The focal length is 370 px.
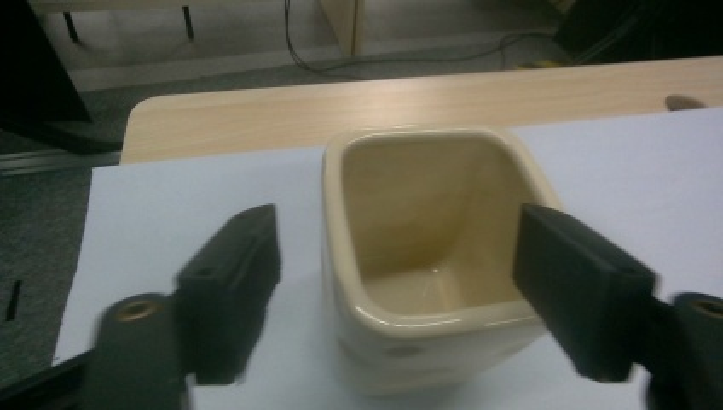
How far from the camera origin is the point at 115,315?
64mm

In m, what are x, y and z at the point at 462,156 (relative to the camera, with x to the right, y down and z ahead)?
(0.044, -0.020, 0.158)

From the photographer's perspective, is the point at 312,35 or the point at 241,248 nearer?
the point at 241,248

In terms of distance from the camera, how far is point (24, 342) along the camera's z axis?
2.622ft

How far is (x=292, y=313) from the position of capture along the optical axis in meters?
0.205

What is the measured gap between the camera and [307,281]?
8.52 inches

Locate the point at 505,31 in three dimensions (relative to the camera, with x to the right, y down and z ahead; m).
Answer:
(0.666, -0.790, 1.681)

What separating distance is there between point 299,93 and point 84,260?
0.717 feet

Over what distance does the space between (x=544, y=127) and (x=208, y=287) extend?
1.058ft

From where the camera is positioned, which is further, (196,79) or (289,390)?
(196,79)

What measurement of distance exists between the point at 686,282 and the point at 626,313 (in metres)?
0.241

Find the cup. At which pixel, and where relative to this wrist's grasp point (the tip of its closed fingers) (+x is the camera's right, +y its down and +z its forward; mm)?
[430,257], offset (30, 24, 104)

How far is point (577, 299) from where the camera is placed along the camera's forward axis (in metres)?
0.074

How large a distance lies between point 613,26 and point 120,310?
163.2 cm

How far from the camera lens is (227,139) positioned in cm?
30.7

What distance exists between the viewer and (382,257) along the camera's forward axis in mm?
211

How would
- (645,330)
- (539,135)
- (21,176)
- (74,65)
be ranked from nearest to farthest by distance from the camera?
(645,330)
(539,135)
(21,176)
(74,65)

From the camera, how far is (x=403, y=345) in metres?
0.107
